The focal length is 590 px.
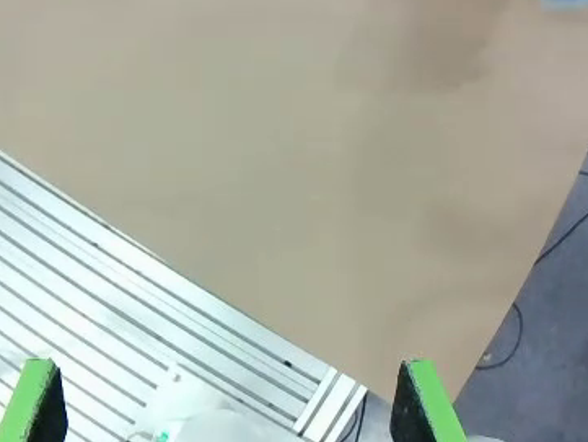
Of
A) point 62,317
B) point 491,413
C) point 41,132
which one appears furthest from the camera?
point 491,413

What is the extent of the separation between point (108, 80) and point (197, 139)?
0.13m

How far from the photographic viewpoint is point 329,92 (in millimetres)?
655

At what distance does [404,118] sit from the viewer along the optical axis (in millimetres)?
658

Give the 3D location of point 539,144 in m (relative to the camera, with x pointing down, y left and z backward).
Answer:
(-0.089, -0.297, -0.666)

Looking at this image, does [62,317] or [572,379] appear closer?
[62,317]

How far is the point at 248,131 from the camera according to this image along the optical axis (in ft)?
2.12

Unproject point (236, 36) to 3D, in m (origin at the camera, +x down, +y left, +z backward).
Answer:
(-0.211, 0.063, -0.654)

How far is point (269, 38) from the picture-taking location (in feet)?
2.15

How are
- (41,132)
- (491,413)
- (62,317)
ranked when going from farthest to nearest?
(491,413)
(62,317)
(41,132)

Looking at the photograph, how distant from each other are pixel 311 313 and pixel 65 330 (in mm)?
352

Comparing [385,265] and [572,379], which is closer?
[385,265]

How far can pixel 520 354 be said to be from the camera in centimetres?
153.2

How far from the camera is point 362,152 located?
2.140 ft

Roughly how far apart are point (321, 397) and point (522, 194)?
364 millimetres

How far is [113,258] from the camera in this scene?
0.76 m

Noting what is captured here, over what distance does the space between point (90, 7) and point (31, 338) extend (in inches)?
17.74

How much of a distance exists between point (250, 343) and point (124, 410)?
0.642 ft

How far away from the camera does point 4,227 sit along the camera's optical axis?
75.7 cm

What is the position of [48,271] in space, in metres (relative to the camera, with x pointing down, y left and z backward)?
(0.071, 0.334, -0.757)

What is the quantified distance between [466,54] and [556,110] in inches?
5.19

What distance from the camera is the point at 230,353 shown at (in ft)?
2.50

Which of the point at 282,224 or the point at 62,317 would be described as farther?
the point at 62,317
